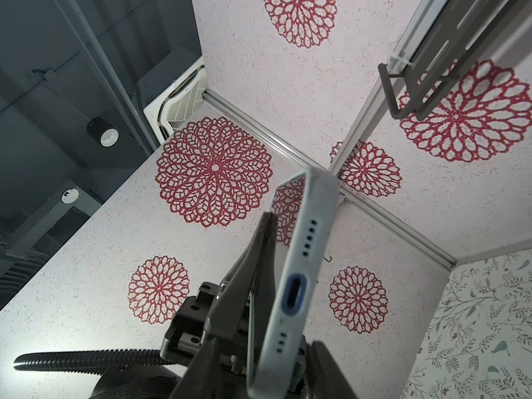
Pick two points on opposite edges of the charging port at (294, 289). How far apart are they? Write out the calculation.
Actual size ≈ 1.2 cm
Opposite edges: (290, 314), (298, 273)
Size in pixels = sqrt((298 - 290)^2 + (314 - 273)^2) = 42 px
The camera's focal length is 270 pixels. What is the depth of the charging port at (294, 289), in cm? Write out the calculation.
Depth = focal length * actual size / size in pixels = 270 * 1.2 / 42 = 7.7 cm
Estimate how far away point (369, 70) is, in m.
0.53
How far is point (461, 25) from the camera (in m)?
0.34
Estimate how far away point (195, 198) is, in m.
0.85
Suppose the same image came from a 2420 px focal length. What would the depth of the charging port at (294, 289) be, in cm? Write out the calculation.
Depth = focal length * actual size / size in pixels = 2420 * 1.2 / 42 = 69.1 cm
